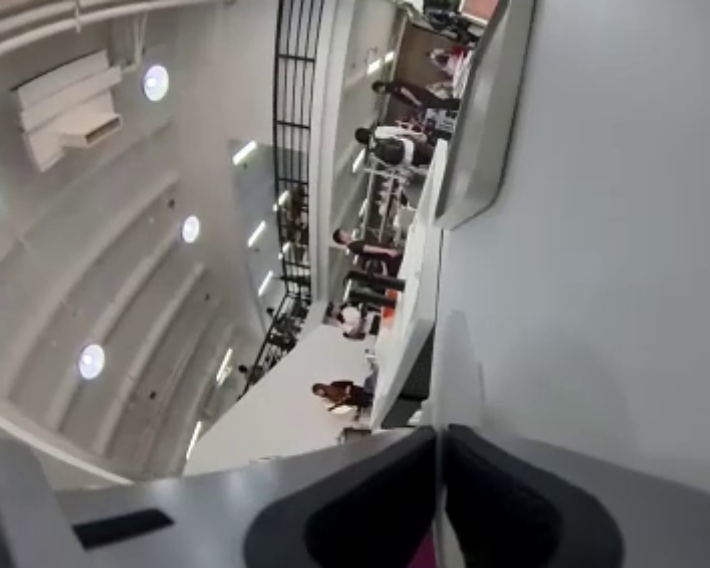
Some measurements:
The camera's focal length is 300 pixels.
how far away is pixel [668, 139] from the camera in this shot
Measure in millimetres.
69 mm
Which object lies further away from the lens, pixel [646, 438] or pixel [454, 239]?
pixel [454, 239]
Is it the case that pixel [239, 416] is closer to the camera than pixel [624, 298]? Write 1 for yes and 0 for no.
0
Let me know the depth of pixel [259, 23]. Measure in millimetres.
3942 mm
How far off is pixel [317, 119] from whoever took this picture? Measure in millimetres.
4819 mm
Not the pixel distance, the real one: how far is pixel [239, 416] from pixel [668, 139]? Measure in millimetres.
5967 mm
